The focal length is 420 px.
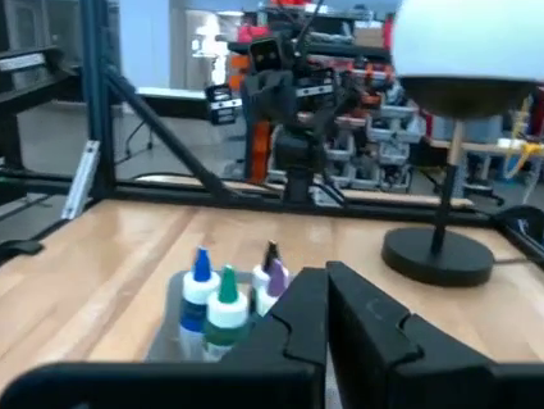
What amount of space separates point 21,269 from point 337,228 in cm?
45.5

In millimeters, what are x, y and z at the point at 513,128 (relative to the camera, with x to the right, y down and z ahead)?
(1315, -410, 2197)

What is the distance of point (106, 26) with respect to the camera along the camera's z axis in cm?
69.5

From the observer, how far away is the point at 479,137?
2149mm

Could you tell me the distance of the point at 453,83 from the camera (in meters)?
0.464

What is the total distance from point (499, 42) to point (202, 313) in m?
0.412

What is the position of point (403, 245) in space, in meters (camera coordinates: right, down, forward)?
(0.187, 0.058, 0.580)

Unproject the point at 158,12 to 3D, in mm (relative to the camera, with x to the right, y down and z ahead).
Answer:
(-1275, -2156, 4677)

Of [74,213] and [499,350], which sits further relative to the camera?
[74,213]

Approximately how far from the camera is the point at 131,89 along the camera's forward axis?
0.716m

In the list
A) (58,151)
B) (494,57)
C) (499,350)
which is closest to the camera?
(499,350)

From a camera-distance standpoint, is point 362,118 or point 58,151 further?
point 58,151

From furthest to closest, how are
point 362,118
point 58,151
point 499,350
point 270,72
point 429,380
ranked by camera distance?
point 58,151 → point 362,118 → point 270,72 → point 499,350 → point 429,380

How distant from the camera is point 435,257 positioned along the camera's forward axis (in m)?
0.547

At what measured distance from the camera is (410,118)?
2174 millimetres

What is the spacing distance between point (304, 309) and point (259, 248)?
0.532m

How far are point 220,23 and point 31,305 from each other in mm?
4786

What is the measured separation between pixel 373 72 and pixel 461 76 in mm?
1806

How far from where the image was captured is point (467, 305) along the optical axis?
1.581ft

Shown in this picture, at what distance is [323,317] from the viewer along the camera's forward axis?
2.90 inches

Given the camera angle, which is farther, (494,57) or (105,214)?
(105,214)

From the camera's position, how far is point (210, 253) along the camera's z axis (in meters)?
0.584

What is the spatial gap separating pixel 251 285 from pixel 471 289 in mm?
333
